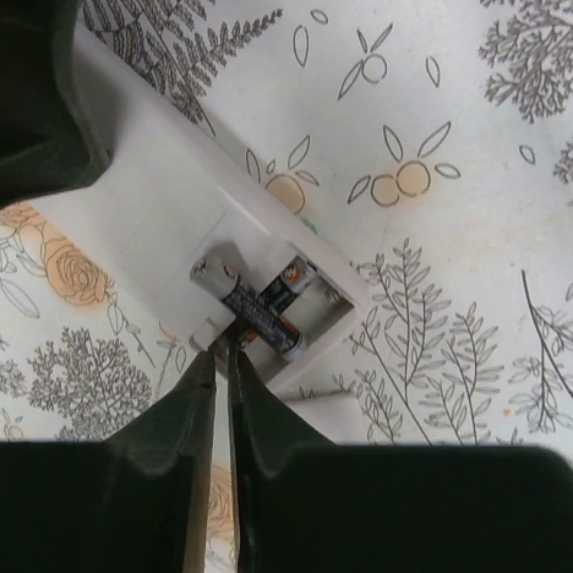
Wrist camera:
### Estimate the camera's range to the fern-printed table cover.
It's 0.129 metres away.

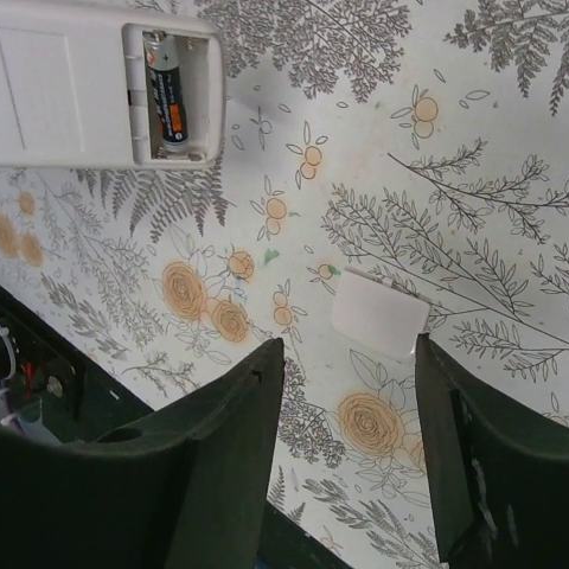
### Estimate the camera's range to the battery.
It's 0.158 metres away.

